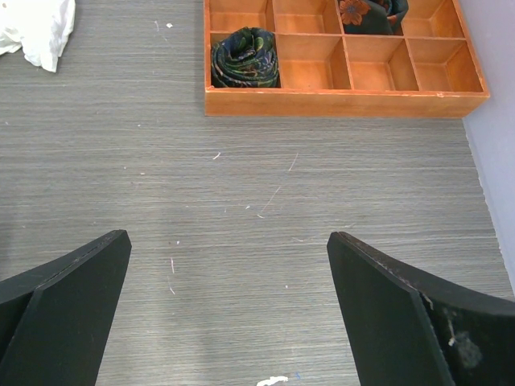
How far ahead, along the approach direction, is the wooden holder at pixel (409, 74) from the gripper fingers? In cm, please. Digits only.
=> 31.4
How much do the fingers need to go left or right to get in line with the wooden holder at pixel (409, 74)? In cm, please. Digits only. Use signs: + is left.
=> -22.5
